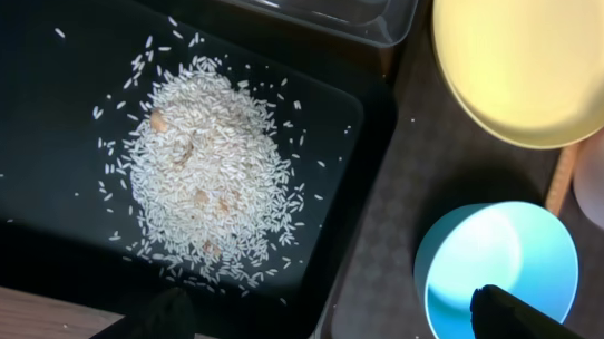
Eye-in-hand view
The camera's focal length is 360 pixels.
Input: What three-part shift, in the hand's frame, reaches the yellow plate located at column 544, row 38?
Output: 0.168m right, 0.047m up, 0.230m forward
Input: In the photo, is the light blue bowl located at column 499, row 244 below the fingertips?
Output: no
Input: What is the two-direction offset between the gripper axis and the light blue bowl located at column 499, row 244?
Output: 0.140m right, 0.108m down
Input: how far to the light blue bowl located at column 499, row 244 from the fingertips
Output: 0.246m
